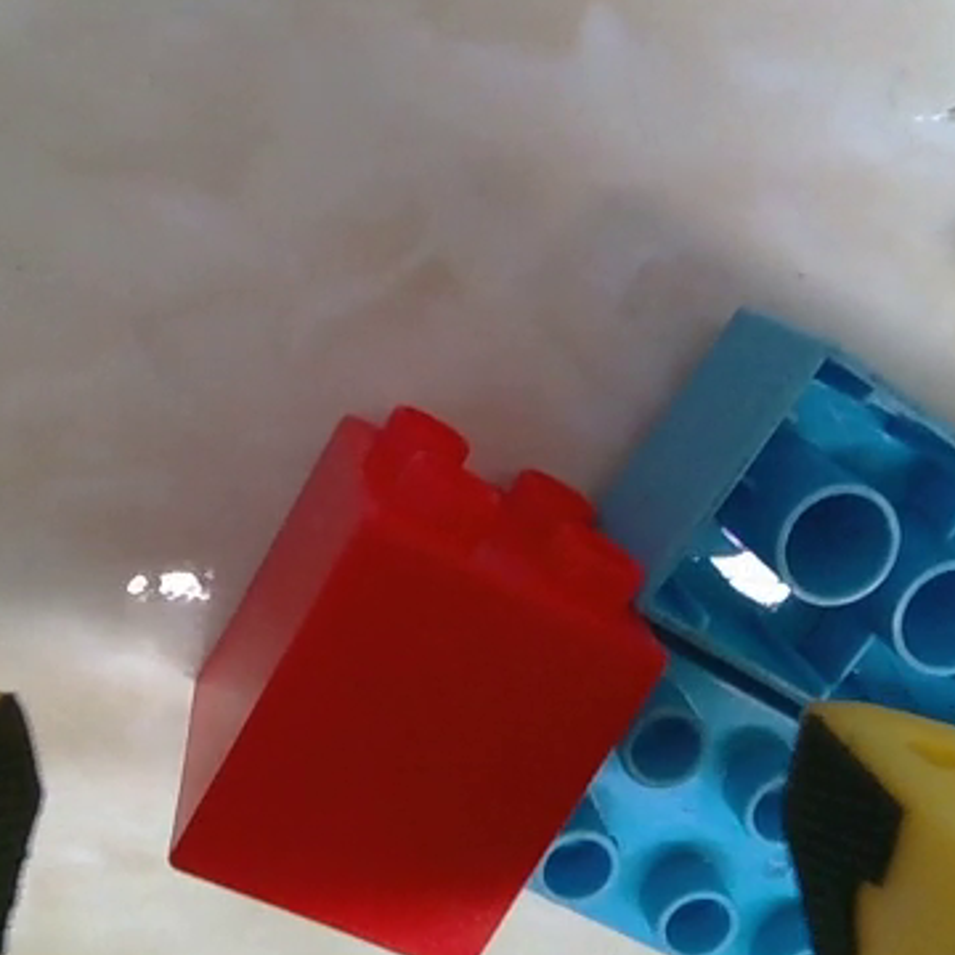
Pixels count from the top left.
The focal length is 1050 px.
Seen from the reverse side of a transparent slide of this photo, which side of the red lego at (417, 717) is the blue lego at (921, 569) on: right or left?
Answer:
Left
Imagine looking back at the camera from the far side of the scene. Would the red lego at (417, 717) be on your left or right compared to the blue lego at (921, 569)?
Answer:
Right
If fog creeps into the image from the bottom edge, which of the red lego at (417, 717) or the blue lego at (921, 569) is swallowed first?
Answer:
The red lego
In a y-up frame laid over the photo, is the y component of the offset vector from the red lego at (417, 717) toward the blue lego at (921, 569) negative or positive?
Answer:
Positive
